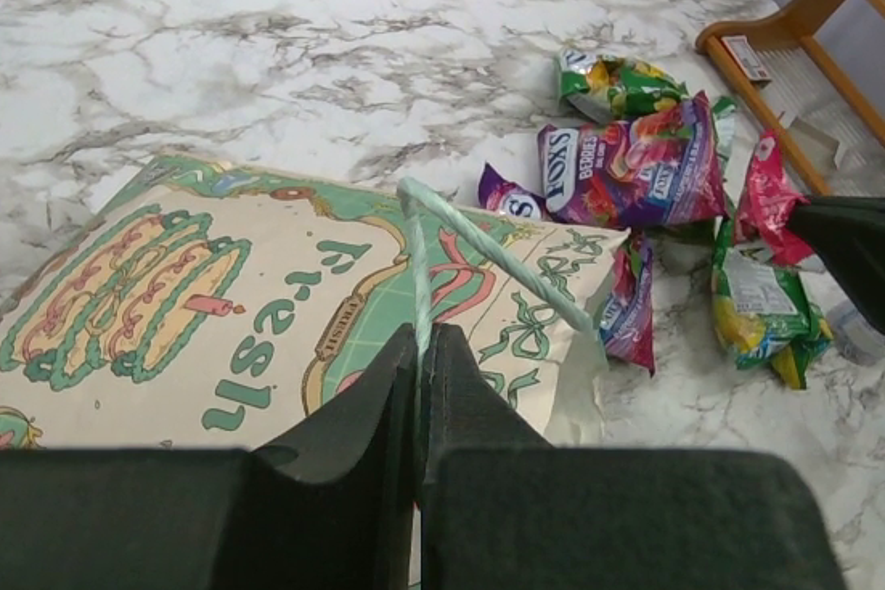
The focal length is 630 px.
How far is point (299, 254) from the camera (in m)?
0.258
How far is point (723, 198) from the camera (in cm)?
45.5
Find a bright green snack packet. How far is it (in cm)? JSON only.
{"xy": [609, 89], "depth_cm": 56.9}
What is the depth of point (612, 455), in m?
0.033
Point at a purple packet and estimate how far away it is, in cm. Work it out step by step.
Pixel: (646, 171)
Edges: (545, 188), (715, 154)
Apparent size = sqrt((715 - 545)**2 + (188 - 154)**2) = 173 px
Actual size ~ 13.0 cm
Depth = focal length * actual size / apparent size = 630 * 13.0 / 173 = 47.3 cm
